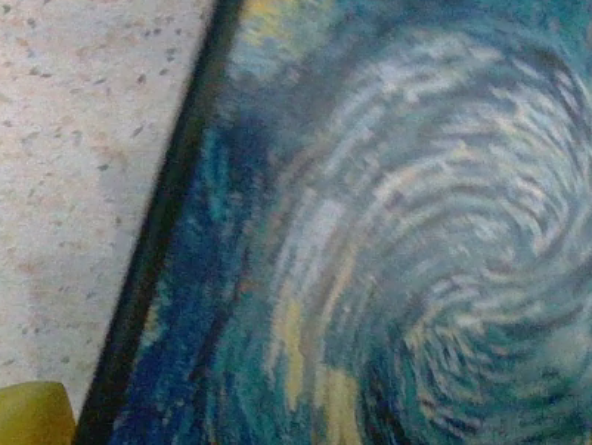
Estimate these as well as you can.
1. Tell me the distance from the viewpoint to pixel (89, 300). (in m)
0.159 m
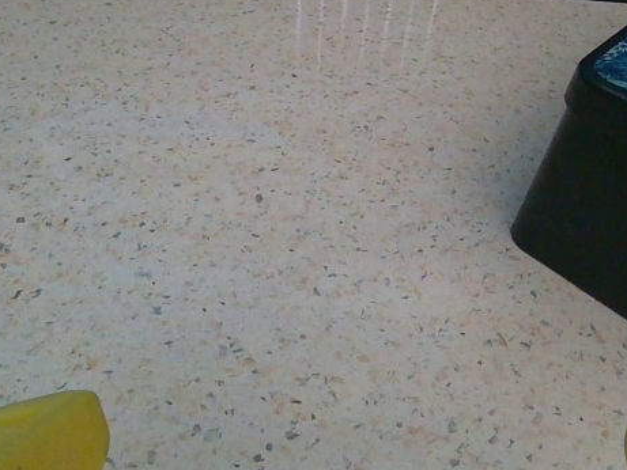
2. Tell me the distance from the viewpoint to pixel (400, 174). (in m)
0.259 m
